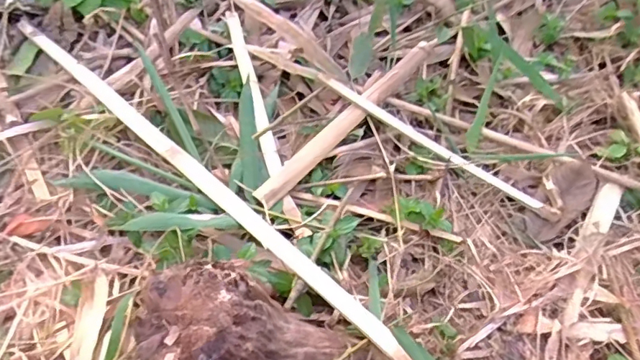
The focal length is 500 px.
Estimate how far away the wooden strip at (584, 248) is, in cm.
70.2
